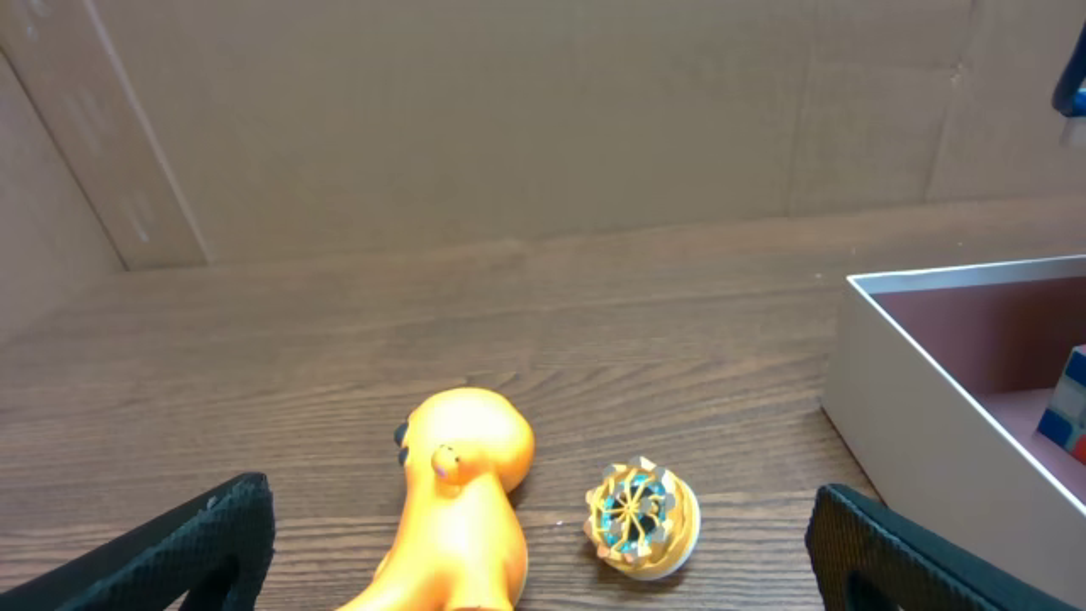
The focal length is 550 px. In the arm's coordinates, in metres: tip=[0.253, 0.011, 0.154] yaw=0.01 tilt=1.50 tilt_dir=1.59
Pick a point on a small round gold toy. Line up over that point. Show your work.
Small round gold toy: at (642, 525)
Going straight down, the gripper lands: below the image
Error right in the image ≈ 0.033 m
Error up in the image ≈ 0.099 m
Image right, in the arm's axes = (cos(yaw), sin(yaw)) = (cos(0.01), sin(0.01)) = (1.000, 0.010)
Image up, in the arm's axes = (-sin(yaw), cos(yaw)) = (-0.010, 1.000)
Move = error right × image right + error up × image up = 0.033 × (1.000, 0.010) + 0.099 × (-0.010, 1.000) = (0.032, 0.099) m
Target = tip + move = (0.253, 0.011) + (0.032, 0.099) = (0.285, 0.110) m
Length of the move = √(0.032² + 0.099²) = 0.104 m
Lined up already (within 0.02 m)? 0.104 ≥ 0.02, so no
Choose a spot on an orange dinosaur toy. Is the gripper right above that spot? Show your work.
Orange dinosaur toy: at (453, 566)
Going straight down, the gripper lands: below the image
Error right in the image ≈ -0.041 m
Error up in the image ≈ 0.061 m
Image right, in the arm's axes = (cos(yaw), sin(yaw)) = (cos(0.01), sin(0.01)) = (1.000, 0.010)
Image up, in the arm's axes = (-sin(yaw), cos(yaw)) = (-0.010, 1.000)
Move = error right × image right + error up × image up = -0.041 × (1.000, 0.010) + 0.061 × (-0.010, 1.000) = (-0.042, 0.061) m
Target = tip + move = (0.253, 0.011) + (-0.042, 0.061) = (0.211, 0.072) m
Length of the move = √((-0.042)² + 0.061²) = 0.074 m
Lined up (within 0.02 m)? 0.074 ≥ 0.02, so no
